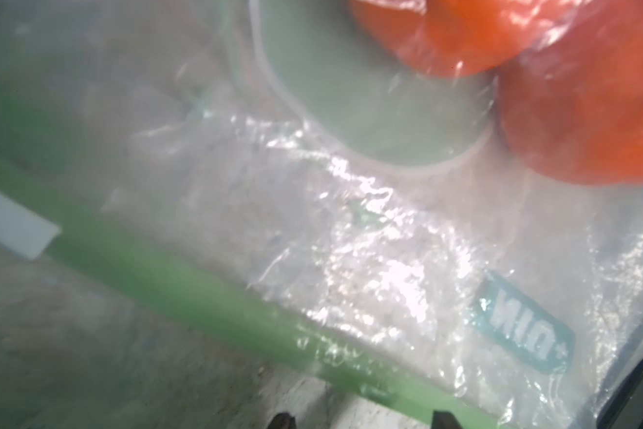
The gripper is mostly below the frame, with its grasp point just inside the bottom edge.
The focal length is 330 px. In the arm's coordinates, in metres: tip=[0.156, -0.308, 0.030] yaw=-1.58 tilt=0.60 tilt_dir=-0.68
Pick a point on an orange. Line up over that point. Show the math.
Orange: pixel (619, 103)
Where the gripper would land: (346, 397)
Error right in the image ≈ 0.062 m
Error up in the image ≈ 0.085 m
Image right, in the arm's axes = (cos(yaw), sin(yaw)) = (cos(-1.58), sin(-1.58)) = (-0.009, -1.000)
Image up, in the arm's axes = (-sin(yaw), cos(yaw)) = (1.000, -0.009)
Move = error right · image right + error up · image up = 0.062 · (-0.009, -1.000) + 0.085 · (1.000, -0.009) = (0.084, -0.063) m
New position = tip + move = (0.156, -0.308) + (0.084, -0.063) = (0.240, -0.371) m
Distance to move = √(0.084² + (-0.063)²) = 0.105 m
Lined up before moving (within 0.02 m)? 0.105 ≥ 0.02, so no
